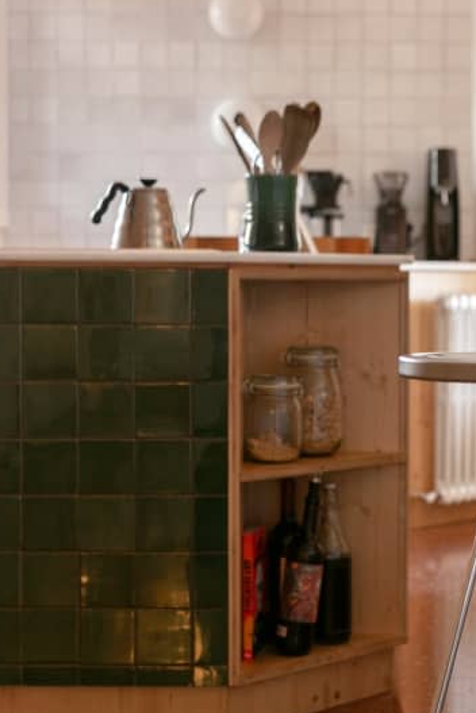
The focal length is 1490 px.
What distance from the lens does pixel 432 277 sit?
16.9 feet

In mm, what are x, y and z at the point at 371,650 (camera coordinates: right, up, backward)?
(276, -606, -3094)

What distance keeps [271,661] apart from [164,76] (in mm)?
3188

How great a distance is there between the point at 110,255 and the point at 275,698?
0.94 m

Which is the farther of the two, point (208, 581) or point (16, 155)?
point (16, 155)

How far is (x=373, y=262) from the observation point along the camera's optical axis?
3.03 m

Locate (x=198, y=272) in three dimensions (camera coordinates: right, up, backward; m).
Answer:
(-0.07, 0.16, -2.77)

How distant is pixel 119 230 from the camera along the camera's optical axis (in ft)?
10.2

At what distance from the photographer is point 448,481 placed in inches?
203

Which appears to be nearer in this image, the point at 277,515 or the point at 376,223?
the point at 277,515

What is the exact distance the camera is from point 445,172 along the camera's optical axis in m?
5.50

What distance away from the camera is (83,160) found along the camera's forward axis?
565cm

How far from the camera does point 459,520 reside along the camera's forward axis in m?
5.36

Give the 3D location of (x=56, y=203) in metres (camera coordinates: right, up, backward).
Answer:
(-0.69, 0.58, -5.65)

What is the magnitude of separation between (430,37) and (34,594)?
3422 mm

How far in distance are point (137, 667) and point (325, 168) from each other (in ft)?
10.3

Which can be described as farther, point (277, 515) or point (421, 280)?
point (421, 280)

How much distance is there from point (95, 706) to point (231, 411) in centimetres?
63

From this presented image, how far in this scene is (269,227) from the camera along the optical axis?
10.2ft

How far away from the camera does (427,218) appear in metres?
5.51

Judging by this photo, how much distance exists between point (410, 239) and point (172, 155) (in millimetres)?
956
